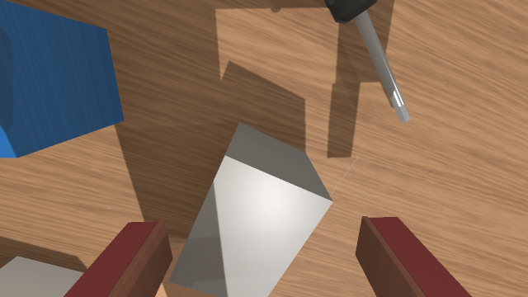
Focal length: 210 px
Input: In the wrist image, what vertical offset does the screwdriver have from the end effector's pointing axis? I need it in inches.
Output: Estimate: 3.4 inches up.
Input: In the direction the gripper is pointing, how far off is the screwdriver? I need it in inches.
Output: The screwdriver: 1.4 inches.
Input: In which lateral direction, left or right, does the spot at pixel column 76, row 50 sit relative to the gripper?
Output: I'm going with left.
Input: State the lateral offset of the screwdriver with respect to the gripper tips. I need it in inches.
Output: It's 1.9 inches to the right.
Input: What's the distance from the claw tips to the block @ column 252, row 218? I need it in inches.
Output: approx 0.6 inches
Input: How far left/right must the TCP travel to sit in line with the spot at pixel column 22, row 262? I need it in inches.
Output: About 7.0 inches to the left.
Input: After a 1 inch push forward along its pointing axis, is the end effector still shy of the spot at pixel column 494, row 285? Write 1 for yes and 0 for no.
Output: 1
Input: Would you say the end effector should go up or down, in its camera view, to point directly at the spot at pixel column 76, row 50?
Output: Up, toward the spot at pixel column 76, row 50.
